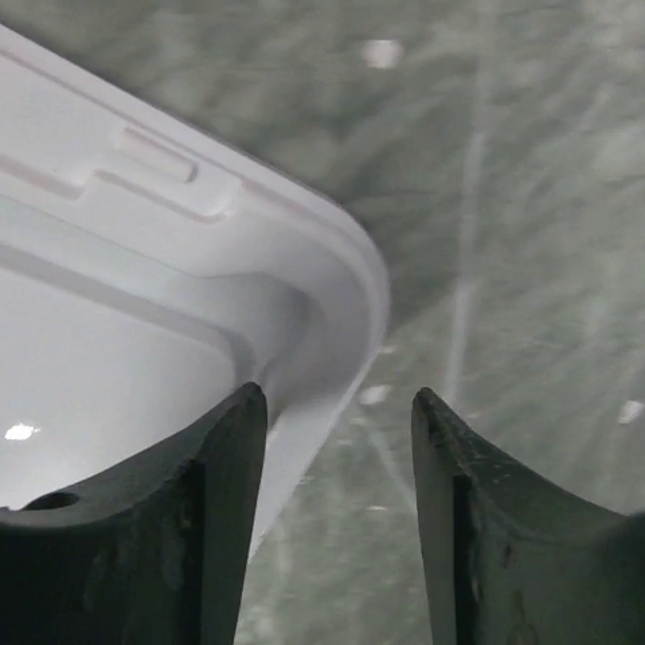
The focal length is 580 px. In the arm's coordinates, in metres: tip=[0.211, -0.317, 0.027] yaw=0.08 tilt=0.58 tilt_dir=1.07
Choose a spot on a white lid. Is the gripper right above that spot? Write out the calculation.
White lid: pixel (108, 272)
Spot straight below the gripper: (318, 363)
Offset right in the picture: about -0.052 m
Offset up in the picture: about 0.032 m
Picture right, in the arm's axes = (cos(yaw), sin(yaw)) = (cos(0.08), sin(0.08)) = (0.997, 0.080)
Picture up, in the arm's axes = (-sin(yaw), cos(yaw)) = (-0.080, 0.997)
Move = offset right * picture right + offset up * picture up = -0.052 * (0.997, 0.080) + 0.032 * (-0.080, 0.997) = (-0.054, 0.028) m
New position = tip + move = (0.211, -0.317) + (-0.054, 0.028) = (0.157, -0.289) m
Length of the move = sqrt((-0.054)^2 + 0.028^2) = 0.061 m
Lined up (within 0.02 m)? 0.061 >= 0.02, so no
